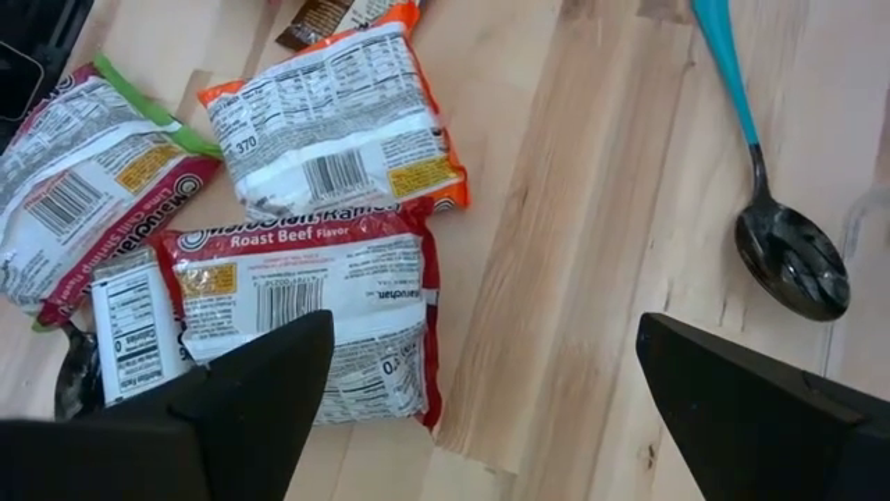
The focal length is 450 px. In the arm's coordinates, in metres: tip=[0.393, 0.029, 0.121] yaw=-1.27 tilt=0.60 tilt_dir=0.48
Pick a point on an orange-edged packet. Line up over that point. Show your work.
Orange-edged packet: at (331, 134)
Going straight down, the gripper lands at: (497, 345)
Error right in the image ≈ -0.082 m
Error up in the image ≈ 0.106 m
Image right, in the arm's axes = (cos(yaw), sin(yaw)) = (cos(-1.27), sin(-1.27)) = (0.296, -0.955)
Image up, in the arm's axes = (-sin(yaw), cos(yaw)) = (0.955, 0.296)
Move = error right × image right + error up × image up = -0.082 × (0.296, -0.955) + 0.106 × (0.955, 0.296) = (0.077, 0.110) m
Goal = tip + move = (0.393, 0.029) + (0.077, 0.110) = (0.470, 0.139) m
Distance to move = √(0.077² + 0.110²) = 0.134 m
Lined up before the move (within 0.02 m)? 0.134 ≥ 0.02, so no
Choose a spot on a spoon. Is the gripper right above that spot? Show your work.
Spoon: at (793, 259)
Going straight down, the gripper lands at: (497, 345)
Error right in the image ≈ 0.135 m
Error up in the image ≈ 0.037 m
Image right, in the arm's axes = (cos(yaw), sin(yaw)) = (cos(-1.27), sin(-1.27)) = (0.296, -0.955)
Image up, in the arm's axes = (-sin(yaw), cos(yaw)) = (0.955, 0.296)
Move = error right × image right + error up × image up = 0.135 × (0.296, -0.955) + 0.037 × (0.955, 0.296) = (0.075, -0.118) m
Goal = tip + move = (0.393, 0.029) + (0.075, -0.118) = (0.468, -0.089) m
Distance to move = √(0.075² + (-0.118)²) = 0.140 m
Lined up (within 0.02 m)? 0.140 ≥ 0.02, so no
